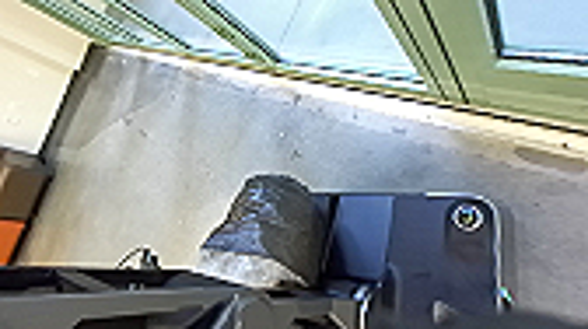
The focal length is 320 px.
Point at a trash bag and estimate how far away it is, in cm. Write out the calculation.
Position in the image: (271, 232)
Endpoints: (225, 222), (322, 234)
Size in the image = sqrt((322 - 225)^2 + (234 - 222)^2) = 98 px
Actual size: about 23.9 cm
Distance = focal length * actual size / size in the image = 320 * 23.9 / 98 = 78.0 cm
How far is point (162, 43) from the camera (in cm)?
226.8
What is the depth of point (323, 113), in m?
1.330
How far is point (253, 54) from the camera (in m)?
1.475
